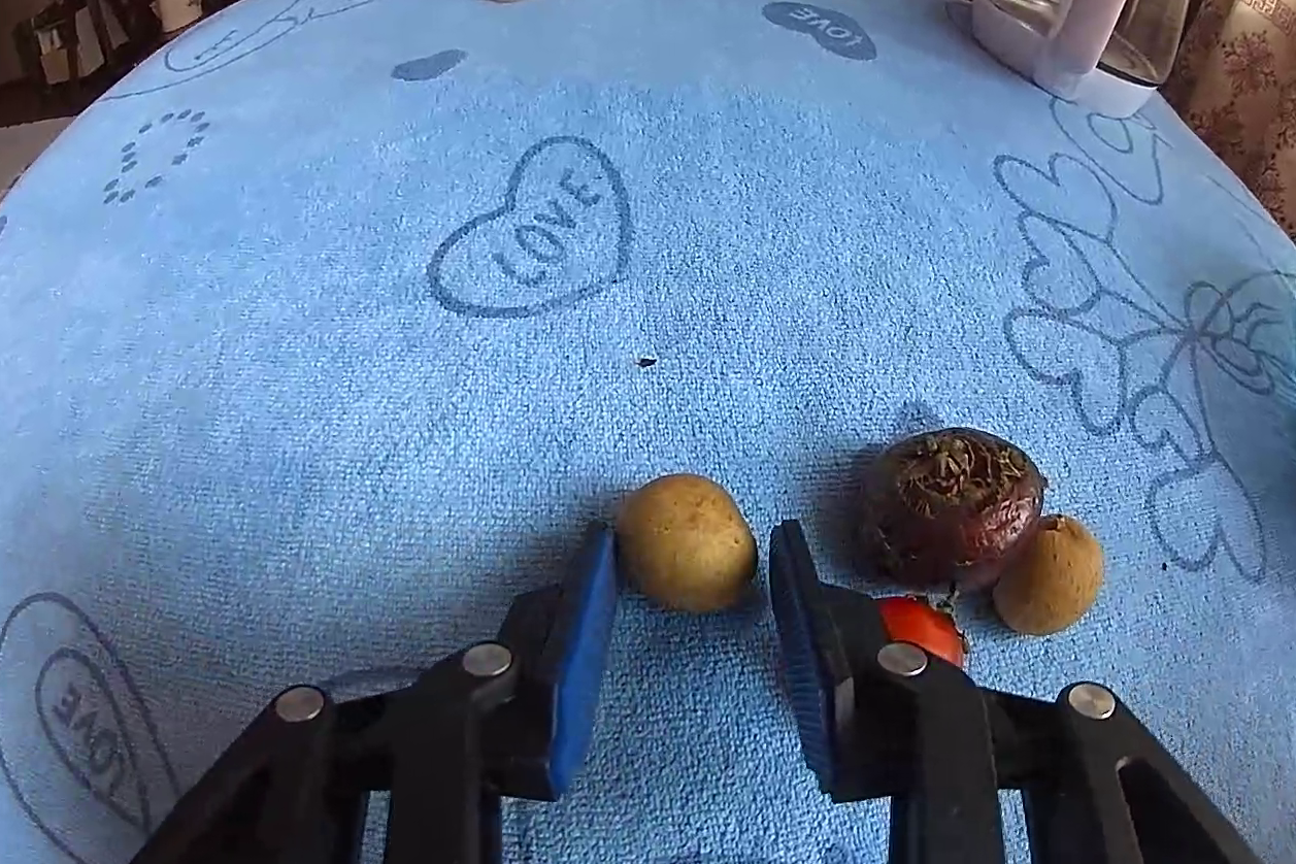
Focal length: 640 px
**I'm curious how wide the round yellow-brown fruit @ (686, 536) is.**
2.4 cm

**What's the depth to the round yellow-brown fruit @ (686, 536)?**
11.1 cm

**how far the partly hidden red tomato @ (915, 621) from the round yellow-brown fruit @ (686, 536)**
4.5 cm

